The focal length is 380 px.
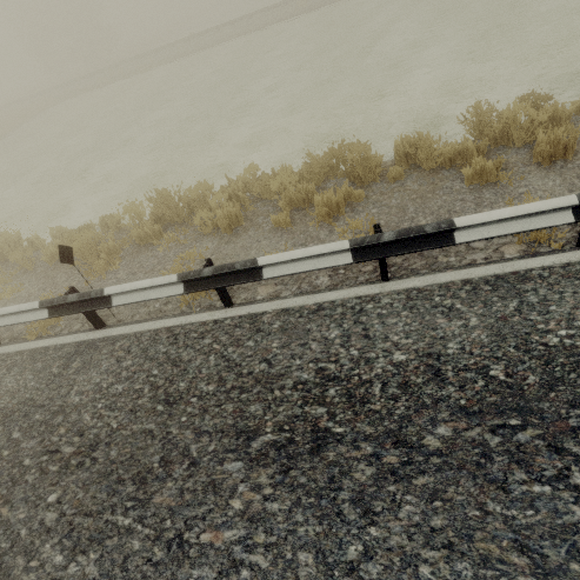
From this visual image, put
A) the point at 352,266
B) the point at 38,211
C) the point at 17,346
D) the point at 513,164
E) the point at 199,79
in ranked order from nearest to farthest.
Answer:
the point at 352,266 < the point at 17,346 < the point at 513,164 < the point at 38,211 < the point at 199,79

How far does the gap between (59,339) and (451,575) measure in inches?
206

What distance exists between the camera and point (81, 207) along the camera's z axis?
11.1 meters

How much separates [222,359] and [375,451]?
72.6 inches

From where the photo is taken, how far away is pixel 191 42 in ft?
94.9

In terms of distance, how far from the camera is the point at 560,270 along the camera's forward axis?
3.97 metres

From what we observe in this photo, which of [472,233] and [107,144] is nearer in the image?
[472,233]

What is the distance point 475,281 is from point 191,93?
19.8 meters

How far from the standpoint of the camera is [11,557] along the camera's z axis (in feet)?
10.2

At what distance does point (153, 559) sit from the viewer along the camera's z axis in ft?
9.35

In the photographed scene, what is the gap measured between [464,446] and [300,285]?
8.63ft

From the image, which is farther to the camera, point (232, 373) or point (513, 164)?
point (513, 164)

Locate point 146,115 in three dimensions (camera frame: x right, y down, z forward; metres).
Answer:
(-7.34, -8.90, 18.08)

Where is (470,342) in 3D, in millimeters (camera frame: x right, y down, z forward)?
(1598, 460, 3574)

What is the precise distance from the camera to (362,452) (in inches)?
121

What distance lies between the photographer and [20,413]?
430 cm

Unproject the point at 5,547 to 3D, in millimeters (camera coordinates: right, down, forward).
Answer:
(-2436, 2188, 3164)

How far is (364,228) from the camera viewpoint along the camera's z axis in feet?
18.3

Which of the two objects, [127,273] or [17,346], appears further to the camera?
[127,273]

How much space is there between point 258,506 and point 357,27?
23.9 metres

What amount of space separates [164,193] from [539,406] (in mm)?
6253

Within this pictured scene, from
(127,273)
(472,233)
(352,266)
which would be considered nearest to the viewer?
(472,233)

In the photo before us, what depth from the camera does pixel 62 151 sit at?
1729 cm
